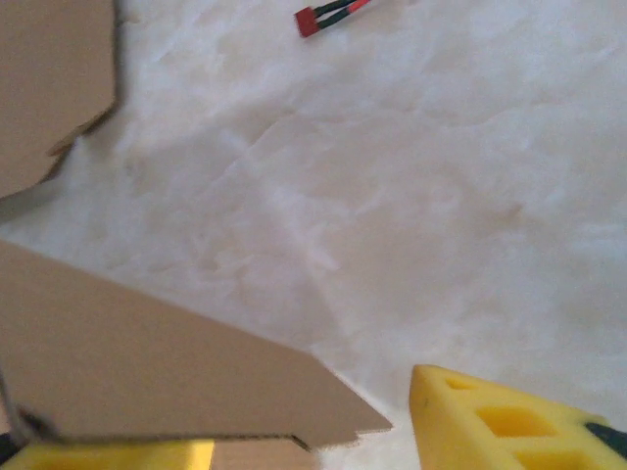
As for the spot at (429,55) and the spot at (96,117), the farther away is the spot at (96,117).
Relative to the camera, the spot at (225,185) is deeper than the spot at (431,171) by 44 mm.
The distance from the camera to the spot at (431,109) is 188 mm.
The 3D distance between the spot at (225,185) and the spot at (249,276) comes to 58 mm.
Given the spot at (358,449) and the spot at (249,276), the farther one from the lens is the spot at (249,276).
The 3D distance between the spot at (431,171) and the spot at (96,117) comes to 224 mm.
